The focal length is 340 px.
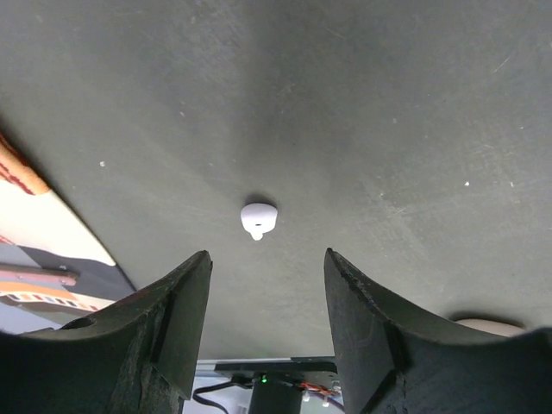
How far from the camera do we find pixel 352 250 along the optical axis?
18.7cm

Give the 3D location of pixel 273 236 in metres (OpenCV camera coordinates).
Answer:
(-0.001, 0.015, 0.192)

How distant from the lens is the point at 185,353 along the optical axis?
10.3 centimetres

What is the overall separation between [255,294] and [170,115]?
164 mm

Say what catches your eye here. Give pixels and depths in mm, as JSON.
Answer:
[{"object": "loose earbud", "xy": [258, 219], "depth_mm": 164}]

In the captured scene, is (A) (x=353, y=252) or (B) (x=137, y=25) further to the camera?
(A) (x=353, y=252)

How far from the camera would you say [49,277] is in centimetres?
29.8

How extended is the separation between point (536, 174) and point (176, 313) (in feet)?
0.444

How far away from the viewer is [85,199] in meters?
0.199

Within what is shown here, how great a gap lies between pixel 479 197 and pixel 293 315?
0.181 metres

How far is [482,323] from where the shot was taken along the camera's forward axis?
216 millimetres

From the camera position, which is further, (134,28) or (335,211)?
(335,211)

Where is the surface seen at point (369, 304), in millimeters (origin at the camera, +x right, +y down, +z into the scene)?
(24, 24, 86)

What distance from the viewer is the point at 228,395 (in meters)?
0.493

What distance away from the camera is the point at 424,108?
11.2cm

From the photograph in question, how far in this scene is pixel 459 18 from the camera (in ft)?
0.295

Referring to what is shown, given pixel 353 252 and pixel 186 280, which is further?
pixel 353 252

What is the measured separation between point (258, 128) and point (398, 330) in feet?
0.304
